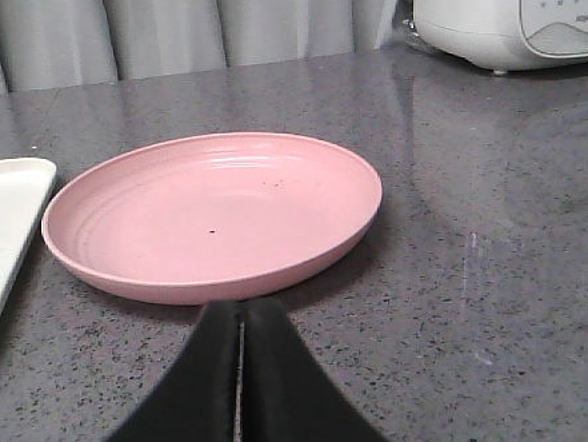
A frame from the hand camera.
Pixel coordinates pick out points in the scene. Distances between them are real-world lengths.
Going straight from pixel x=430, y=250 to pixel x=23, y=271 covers 232mm.
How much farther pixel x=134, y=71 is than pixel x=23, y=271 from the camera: 395mm.
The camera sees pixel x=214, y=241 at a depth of 384mm.
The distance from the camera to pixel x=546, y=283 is 340mm.
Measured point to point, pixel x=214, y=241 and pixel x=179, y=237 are 22mm apart.
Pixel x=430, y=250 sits 375mm from the camera.
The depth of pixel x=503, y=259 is 362mm.
